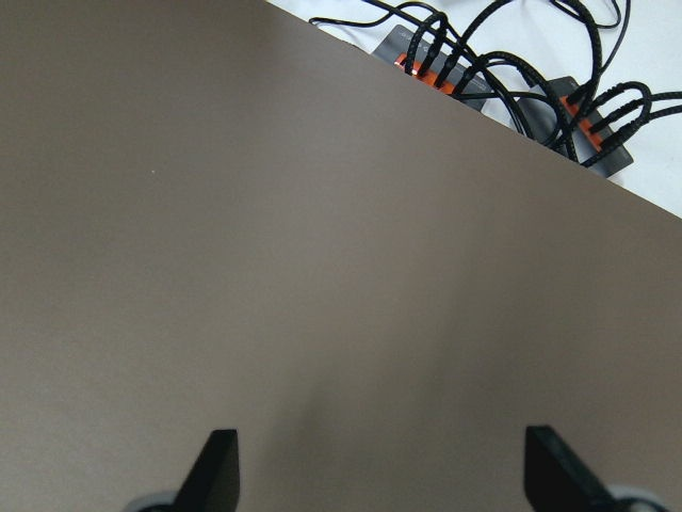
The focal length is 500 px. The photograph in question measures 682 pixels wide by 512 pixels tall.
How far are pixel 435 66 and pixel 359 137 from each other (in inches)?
5.12

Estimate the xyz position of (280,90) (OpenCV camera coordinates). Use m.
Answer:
(-0.037, -0.103, 0.302)

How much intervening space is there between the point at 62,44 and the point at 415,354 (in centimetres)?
26.2

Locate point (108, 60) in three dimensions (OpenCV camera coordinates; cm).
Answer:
(-13.3, -11.3, 28.2)

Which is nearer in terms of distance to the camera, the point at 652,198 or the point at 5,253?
the point at 5,253

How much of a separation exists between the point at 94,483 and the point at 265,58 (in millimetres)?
245

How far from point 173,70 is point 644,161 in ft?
1.356

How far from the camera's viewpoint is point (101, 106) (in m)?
0.274

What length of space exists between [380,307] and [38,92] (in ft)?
0.721

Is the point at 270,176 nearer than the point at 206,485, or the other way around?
the point at 206,485

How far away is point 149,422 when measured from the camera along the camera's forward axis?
0.730 feet

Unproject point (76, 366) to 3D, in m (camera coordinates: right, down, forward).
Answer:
(-0.120, 0.049, 0.224)

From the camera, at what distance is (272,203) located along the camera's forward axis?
0.279 metres

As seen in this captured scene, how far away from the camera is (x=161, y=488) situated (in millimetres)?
214

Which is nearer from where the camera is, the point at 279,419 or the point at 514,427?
the point at 279,419

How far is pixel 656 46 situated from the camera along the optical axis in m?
0.496

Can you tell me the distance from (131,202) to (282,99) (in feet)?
0.355

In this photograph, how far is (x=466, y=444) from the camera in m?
0.254

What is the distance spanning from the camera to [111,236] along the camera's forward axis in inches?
9.88

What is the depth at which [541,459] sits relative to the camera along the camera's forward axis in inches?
5.01

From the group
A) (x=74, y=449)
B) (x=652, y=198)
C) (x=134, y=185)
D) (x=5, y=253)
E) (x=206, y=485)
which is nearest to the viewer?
(x=206, y=485)

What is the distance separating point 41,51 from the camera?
0.901ft

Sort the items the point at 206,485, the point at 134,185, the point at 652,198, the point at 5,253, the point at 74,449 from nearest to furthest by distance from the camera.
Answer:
the point at 206,485, the point at 74,449, the point at 5,253, the point at 134,185, the point at 652,198
